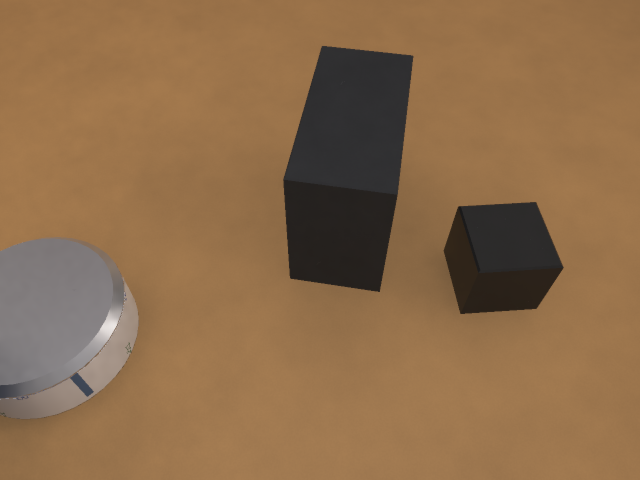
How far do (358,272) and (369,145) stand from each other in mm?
70

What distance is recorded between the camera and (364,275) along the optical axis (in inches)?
11.22

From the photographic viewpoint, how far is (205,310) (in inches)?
11.36

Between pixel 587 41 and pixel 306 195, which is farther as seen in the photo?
pixel 587 41

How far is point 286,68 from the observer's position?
1.362 ft

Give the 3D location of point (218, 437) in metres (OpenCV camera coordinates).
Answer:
(-0.047, 0.091, 0.249)

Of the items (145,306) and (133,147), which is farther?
(133,147)

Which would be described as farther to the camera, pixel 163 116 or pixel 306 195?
pixel 163 116

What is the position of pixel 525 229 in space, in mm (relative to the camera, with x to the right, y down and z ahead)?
(103, -5, 270)

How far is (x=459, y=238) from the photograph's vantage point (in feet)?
0.923

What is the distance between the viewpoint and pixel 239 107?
0.387 meters

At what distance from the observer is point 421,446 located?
24.7cm

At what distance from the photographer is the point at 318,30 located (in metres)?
0.446

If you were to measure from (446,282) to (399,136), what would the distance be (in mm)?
93

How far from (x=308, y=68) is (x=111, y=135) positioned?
0.504 ft

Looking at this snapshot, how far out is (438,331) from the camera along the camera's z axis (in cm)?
28.2

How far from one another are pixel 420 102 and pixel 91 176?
0.232 metres
